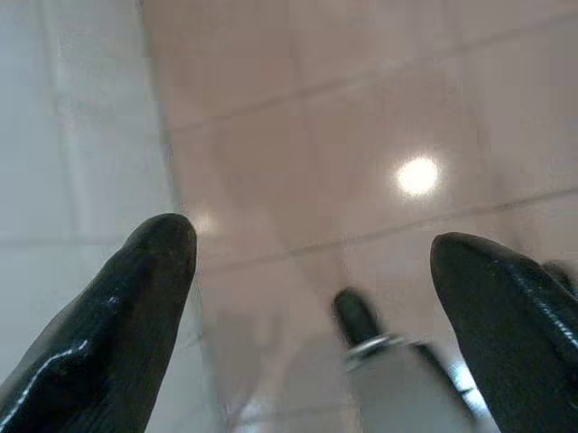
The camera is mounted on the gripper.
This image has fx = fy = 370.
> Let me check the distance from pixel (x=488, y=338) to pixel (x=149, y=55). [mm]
852 millimetres
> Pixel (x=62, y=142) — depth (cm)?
43.0 centimetres
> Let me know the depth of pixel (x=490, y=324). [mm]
76 millimetres
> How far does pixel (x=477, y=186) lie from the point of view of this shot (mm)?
631 millimetres
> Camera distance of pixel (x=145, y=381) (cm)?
7.3 centimetres
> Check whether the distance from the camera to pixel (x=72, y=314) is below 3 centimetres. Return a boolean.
false
